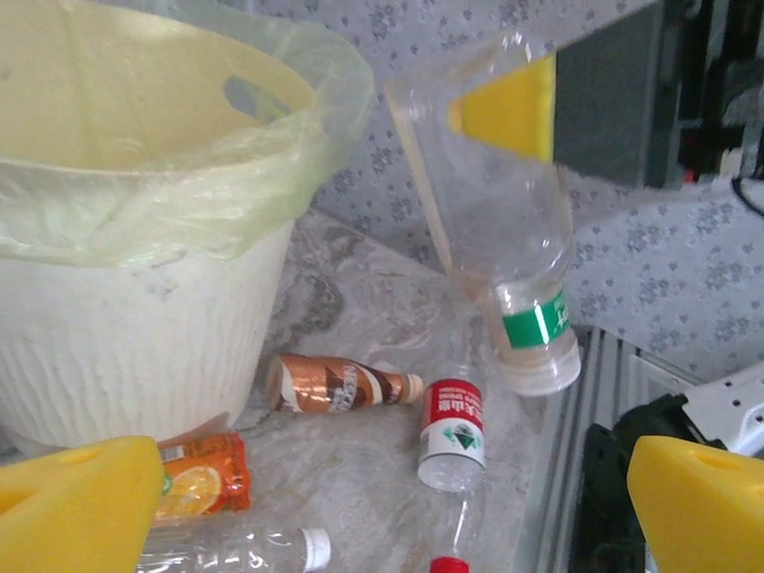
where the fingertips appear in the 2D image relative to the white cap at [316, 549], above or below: above
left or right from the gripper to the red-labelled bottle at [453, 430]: right
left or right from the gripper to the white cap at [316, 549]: left
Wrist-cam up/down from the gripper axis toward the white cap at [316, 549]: down
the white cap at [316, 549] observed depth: 355 mm
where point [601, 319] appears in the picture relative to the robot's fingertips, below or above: above
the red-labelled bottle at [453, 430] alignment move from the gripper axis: right 57 mm, then down 241 mm
